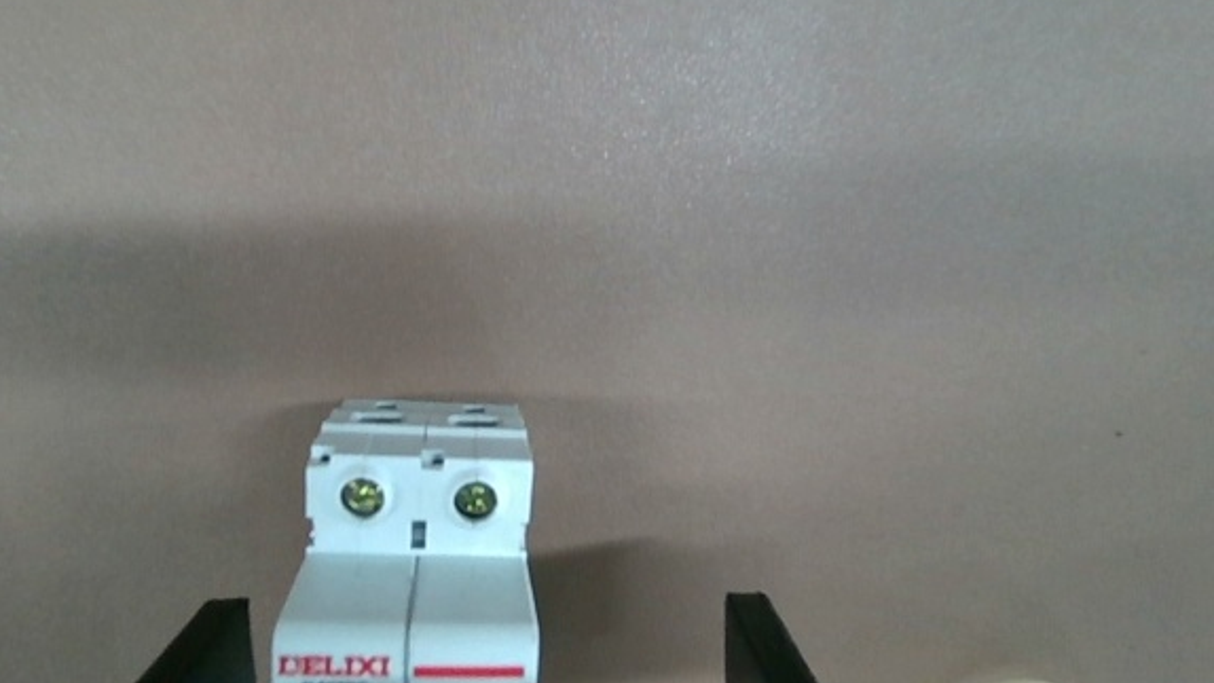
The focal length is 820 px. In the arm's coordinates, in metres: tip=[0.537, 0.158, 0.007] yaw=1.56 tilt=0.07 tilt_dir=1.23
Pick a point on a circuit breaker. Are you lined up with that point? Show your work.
Circuit breaker: pixel (415, 616)
Spot straight below the gripper: (488, 612)
Gap right in the picture ≈ -0.010 m
Gap up in the picture ≈ 0.025 m
Picture right, in the arm's axes = (cos(yaw), sin(yaw)) = (cos(1.56), sin(1.56)) = (0.011, 1.000)
Picture up, in the arm's axes = (-sin(yaw), cos(yaw)) = (-1.000, 0.011)
Move = gap right × picture right + gap up × picture up = -0.010 × (0.011, 1.000) + 0.025 × (-1.000, 0.011) = (-0.025, -0.010) m
New position = tip + move = (0.537, 0.158) + (-0.025, -0.010) = (0.512, 0.148) m
Distance to move = √((-0.025)² + (-0.010)²) = 0.027 m
Lined up (within 0.02 m)? 0.027 ≥ 0.02, so no
